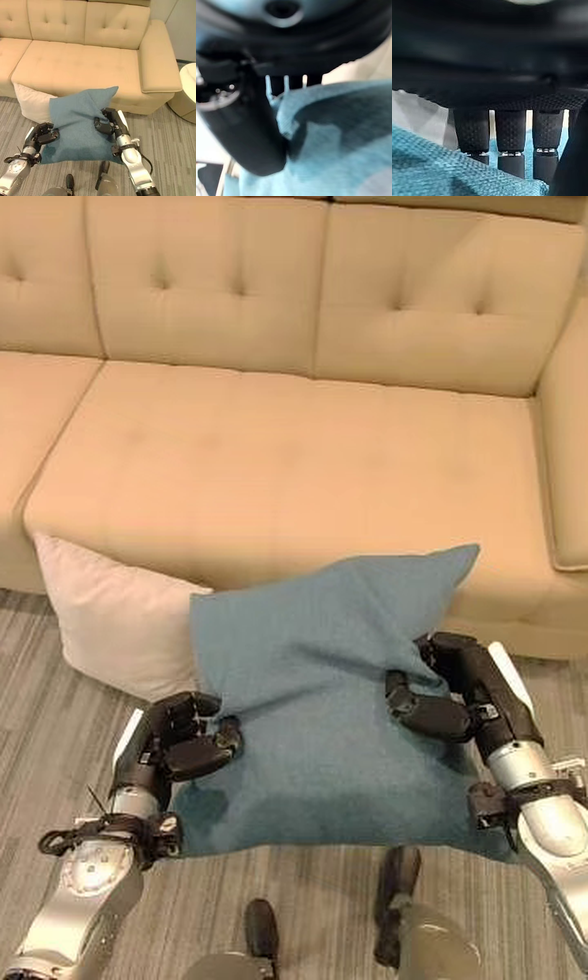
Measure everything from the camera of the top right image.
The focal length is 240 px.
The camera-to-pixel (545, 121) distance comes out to 123 mm.
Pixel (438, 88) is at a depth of 76 mm.
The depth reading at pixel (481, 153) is 138 mm.
